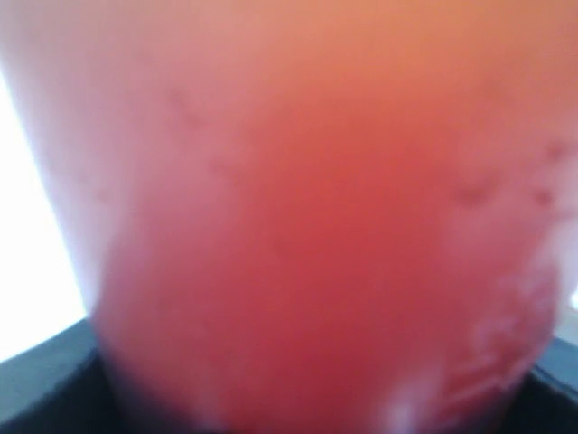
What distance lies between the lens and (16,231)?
0.173 meters

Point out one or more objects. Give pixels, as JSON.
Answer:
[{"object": "bottle", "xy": [307, 235]}]
